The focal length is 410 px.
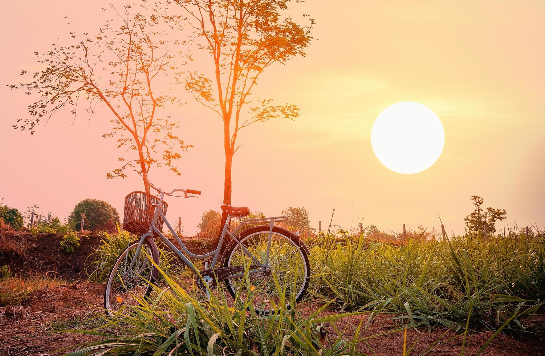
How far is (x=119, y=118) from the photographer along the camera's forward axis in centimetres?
1989

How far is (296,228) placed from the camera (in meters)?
15.0

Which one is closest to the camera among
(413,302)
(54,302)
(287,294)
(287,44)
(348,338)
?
(348,338)

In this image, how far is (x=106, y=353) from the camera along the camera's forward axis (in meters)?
2.25

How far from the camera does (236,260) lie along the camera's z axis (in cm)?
503

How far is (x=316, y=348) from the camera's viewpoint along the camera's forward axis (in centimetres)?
240

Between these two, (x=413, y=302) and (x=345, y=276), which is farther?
(x=345, y=276)

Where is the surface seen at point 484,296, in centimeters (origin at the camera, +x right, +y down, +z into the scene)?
(178, 100, 348)

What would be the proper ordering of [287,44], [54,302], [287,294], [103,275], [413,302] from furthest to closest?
1. [287,44]
2. [103,275]
3. [54,302]
4. [287,294]
5. [413,302]

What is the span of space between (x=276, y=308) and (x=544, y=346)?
2.07 metres

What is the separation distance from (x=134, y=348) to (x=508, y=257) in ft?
13.3

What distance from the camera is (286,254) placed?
16.6 feet

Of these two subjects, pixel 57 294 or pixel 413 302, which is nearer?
pixel 413 302

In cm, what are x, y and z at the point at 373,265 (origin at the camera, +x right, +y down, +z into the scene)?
(105, 91, 430)

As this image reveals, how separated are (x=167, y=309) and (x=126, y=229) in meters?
1.84

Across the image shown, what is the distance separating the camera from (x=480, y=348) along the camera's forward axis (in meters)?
2.78

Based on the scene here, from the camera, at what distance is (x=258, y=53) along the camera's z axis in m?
18.8

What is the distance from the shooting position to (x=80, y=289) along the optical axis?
6.34 metres

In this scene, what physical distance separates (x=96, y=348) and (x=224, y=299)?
0.75 m

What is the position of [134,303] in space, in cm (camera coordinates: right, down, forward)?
(-160, 145, 479)

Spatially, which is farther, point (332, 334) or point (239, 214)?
point (239, 214)

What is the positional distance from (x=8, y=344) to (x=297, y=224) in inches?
774

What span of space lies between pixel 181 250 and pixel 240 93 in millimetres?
14400
